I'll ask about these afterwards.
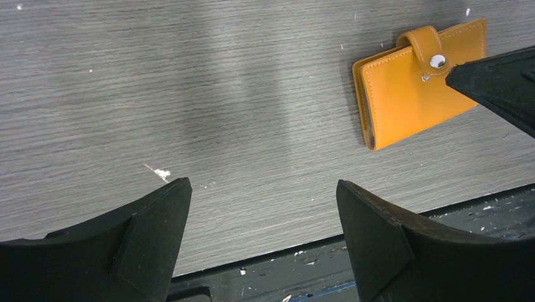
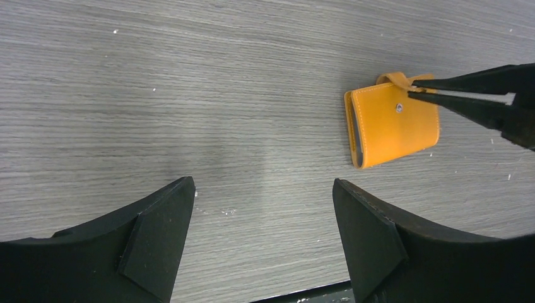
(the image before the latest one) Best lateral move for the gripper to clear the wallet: left.
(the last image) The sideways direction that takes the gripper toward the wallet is right.
